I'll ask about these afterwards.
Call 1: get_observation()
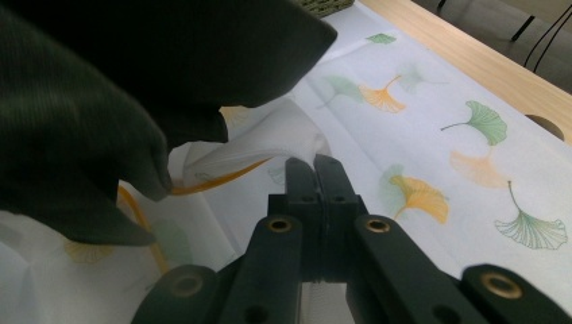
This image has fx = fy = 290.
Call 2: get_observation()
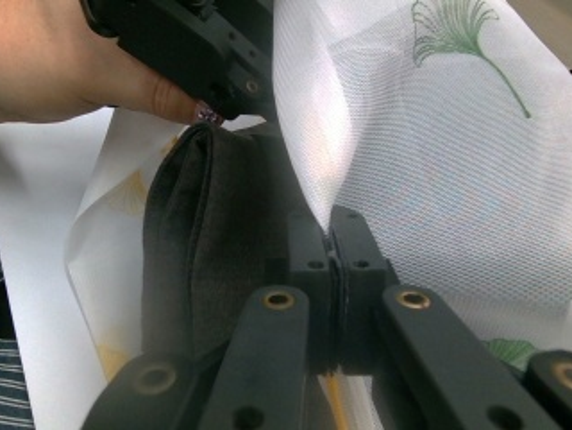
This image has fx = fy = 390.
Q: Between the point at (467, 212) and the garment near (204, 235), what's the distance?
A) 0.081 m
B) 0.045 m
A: A
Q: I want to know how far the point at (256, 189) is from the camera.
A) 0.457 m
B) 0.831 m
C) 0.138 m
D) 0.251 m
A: C
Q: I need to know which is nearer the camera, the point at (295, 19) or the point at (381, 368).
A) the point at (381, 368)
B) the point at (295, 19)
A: A
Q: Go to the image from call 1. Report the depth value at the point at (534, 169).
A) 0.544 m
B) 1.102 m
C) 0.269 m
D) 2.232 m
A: C
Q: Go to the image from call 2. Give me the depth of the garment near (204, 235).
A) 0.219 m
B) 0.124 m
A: B
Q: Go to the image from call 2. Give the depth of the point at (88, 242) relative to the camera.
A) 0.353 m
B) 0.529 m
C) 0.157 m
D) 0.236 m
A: D
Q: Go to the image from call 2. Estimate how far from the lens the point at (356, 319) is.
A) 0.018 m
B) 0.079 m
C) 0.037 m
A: B
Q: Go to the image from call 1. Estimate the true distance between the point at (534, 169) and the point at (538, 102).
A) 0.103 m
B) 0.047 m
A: A
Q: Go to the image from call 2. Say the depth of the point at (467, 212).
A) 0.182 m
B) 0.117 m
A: B
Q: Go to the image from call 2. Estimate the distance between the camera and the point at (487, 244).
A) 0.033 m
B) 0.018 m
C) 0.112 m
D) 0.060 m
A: C
